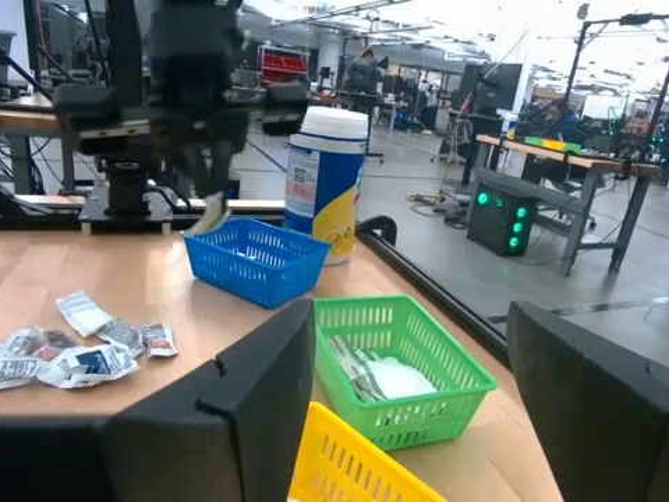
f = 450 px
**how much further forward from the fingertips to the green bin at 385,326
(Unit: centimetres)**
30 centimeters along the approach axis.

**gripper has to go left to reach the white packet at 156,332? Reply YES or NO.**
YES

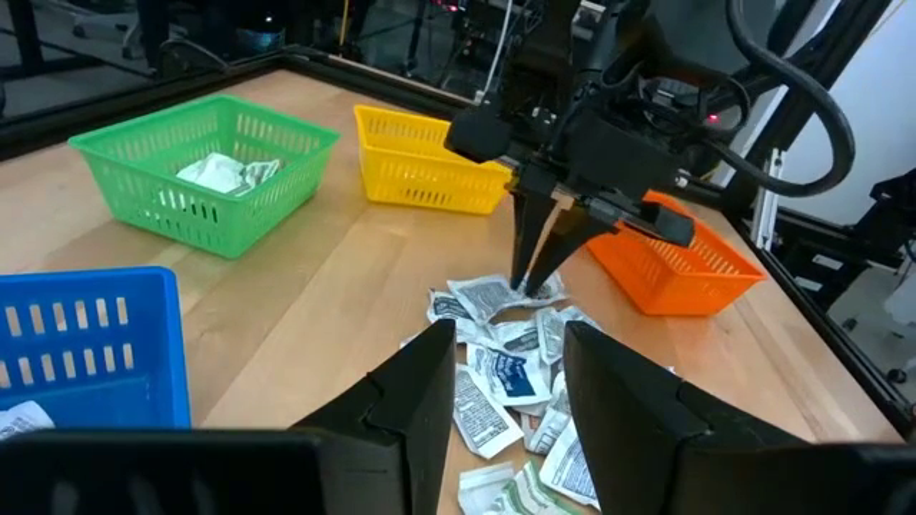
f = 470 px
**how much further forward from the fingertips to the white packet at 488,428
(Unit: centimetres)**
10 centimeters along the approach axis.

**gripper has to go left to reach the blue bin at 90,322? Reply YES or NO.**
YES

